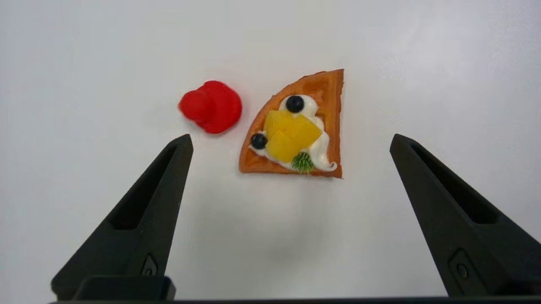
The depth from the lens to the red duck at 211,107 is 23 cm.
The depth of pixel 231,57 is 25 cm.
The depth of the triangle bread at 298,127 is 19 cm.
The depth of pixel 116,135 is 28 cm.
